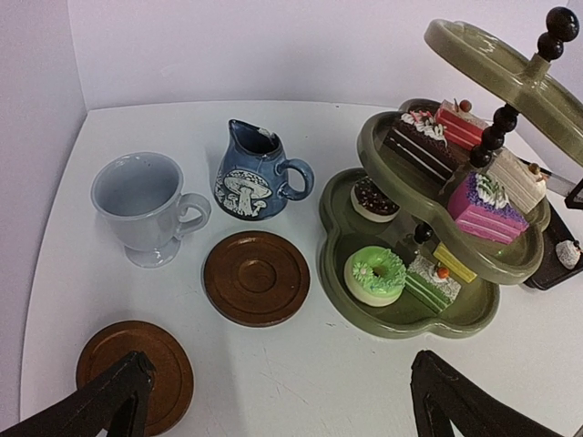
Suppose the fingertips of the gripper sit at the origin. Along the camera axes, x forward, y left, z up, where is the pink cake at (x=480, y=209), in cm? (11.6, -15.6, 5.5)
How far and in which direction is the green doughnut from the gripper's fingertips? Give it as x, y, z in cm using camera axes x forward, y left, z up. (23.0, -10.3, -1.3)
position of the white mug wrt camera, x forward, y left, z up, units cm? (29.3, 14.8, 2.5)
